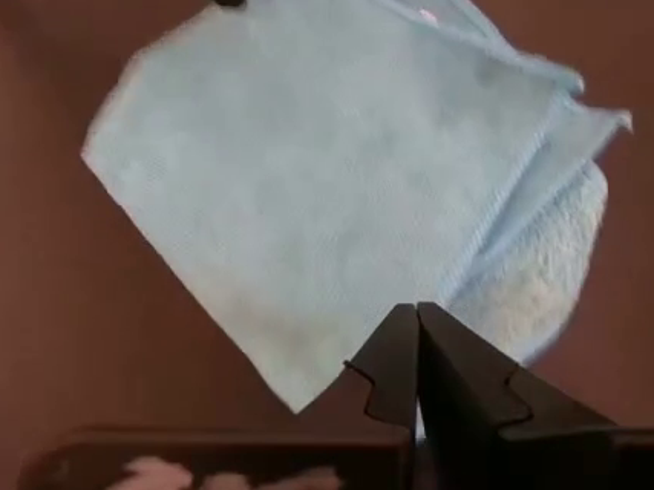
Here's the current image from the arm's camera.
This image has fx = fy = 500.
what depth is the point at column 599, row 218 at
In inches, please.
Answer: About 6.9 inches from the camera.
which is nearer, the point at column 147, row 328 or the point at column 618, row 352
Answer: That would be the point at column 618, row 352.
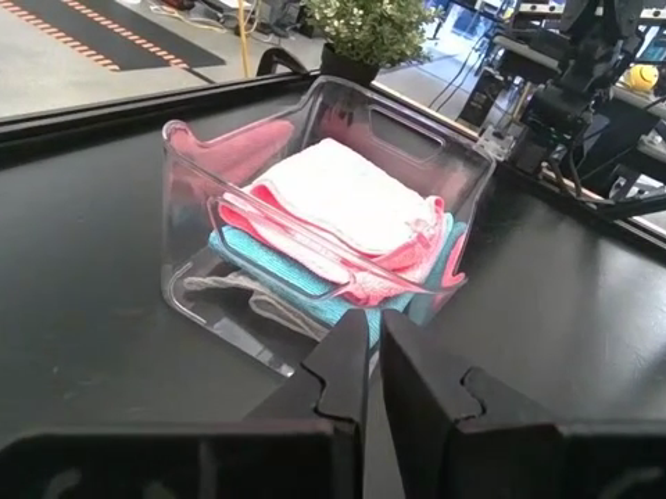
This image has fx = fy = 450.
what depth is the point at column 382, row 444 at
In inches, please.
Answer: About 9.9 inches from the camera.
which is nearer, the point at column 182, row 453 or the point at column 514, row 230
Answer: That would be the point at column 182, row 453.
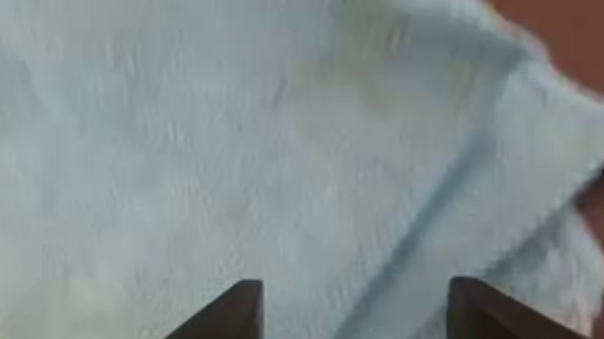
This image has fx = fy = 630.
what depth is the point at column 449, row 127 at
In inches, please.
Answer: About 4.9 inches from the camera.
